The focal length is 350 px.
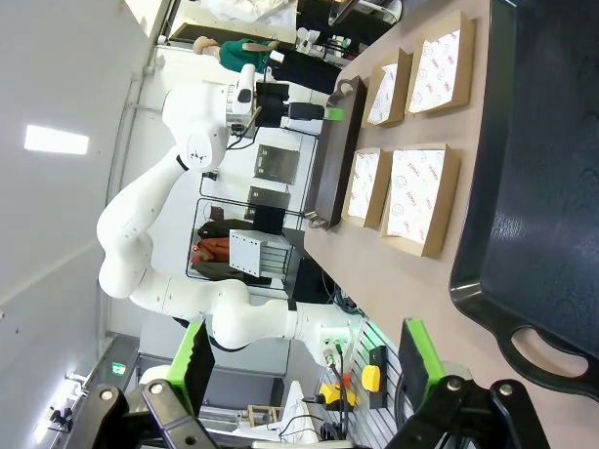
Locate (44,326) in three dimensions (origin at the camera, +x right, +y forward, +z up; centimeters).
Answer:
(-228.8, 249.8, -90.7)

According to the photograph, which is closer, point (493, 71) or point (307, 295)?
point (493, 71)

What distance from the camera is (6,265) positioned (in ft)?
6.15

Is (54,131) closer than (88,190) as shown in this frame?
Yes

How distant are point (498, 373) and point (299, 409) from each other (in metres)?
0.97

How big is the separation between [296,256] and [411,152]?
4.600 feet

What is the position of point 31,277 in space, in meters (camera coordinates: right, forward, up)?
(-2.171, 2.267, -0.423)

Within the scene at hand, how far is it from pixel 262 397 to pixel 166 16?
5.54 metres

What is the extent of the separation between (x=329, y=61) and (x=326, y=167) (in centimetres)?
259.4

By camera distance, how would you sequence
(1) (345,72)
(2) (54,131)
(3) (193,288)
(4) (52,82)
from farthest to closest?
(2) (54,131)
(4) (52,82)
(1) (345,72)
(3) (193,288)

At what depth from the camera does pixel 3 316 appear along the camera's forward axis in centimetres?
177.0

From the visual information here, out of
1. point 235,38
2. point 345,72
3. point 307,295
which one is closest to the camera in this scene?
point 345,72

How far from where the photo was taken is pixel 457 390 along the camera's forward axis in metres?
0.09

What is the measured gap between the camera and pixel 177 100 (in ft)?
2.05

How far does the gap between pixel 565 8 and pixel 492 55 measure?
4.29 inches

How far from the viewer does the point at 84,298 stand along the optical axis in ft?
11.34

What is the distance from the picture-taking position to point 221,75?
4355 millimetres

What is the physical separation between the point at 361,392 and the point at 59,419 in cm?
331.5

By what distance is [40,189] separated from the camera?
226.9cm

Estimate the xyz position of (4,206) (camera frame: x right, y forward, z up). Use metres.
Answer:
(-1.990, 1.792, 0.132)

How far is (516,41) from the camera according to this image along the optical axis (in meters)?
0.31

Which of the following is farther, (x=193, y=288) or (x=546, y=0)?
(x=193, y=288)

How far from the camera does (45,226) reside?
2.43 m
